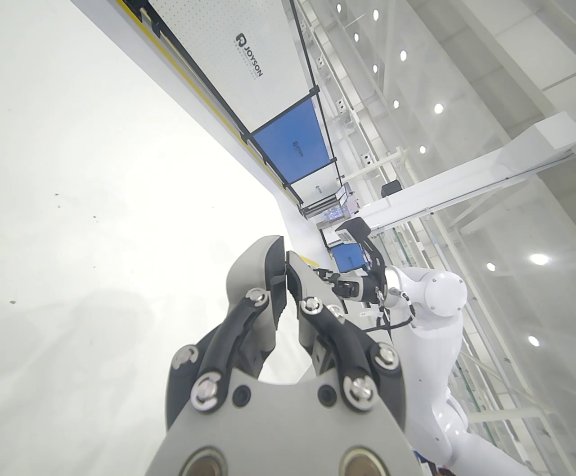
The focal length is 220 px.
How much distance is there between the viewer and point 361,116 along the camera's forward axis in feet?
15.84

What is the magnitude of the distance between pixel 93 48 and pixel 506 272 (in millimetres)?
4831

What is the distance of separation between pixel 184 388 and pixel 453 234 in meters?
5.33

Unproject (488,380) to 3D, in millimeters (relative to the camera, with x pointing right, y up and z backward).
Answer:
(4032, -2555, -3820)

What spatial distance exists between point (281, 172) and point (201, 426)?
306.3 centimetres

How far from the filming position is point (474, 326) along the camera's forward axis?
3.86m

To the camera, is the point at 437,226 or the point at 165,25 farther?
the point at 437,226

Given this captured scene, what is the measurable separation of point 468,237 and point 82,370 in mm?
5162

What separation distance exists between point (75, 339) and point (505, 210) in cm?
437.1

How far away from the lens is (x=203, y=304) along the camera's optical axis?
27.9 cm

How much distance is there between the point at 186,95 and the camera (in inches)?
58.23

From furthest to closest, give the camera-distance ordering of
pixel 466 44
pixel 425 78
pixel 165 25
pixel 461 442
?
pixel 425 78, pixel 466 44, pixel 165 25, pixel 461 442

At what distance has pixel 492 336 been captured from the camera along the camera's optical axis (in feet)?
11.83

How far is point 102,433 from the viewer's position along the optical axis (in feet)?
0.46

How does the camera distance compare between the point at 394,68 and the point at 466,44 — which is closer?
the point at 466,44

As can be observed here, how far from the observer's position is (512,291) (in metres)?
3.13

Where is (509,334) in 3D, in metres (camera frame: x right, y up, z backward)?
(3.917, -1.453, -3.363)

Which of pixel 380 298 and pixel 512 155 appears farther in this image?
pixel 512 155

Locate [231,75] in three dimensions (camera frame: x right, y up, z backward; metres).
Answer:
(-0.423, 1.446, -1.683)

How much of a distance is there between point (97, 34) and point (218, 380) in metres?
0.45

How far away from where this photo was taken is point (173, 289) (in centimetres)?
24.3

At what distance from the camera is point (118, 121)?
25.2cm

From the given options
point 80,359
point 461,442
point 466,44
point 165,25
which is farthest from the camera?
point 466,44
